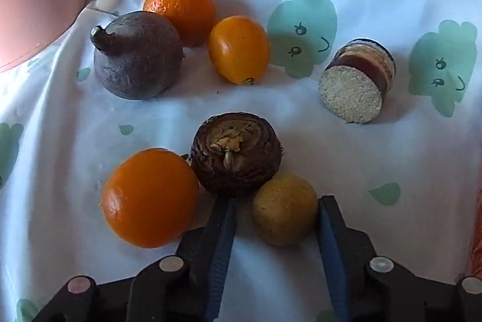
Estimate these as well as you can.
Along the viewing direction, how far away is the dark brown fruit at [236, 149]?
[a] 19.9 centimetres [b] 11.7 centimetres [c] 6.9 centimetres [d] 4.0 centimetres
b
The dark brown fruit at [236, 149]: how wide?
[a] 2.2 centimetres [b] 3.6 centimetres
b
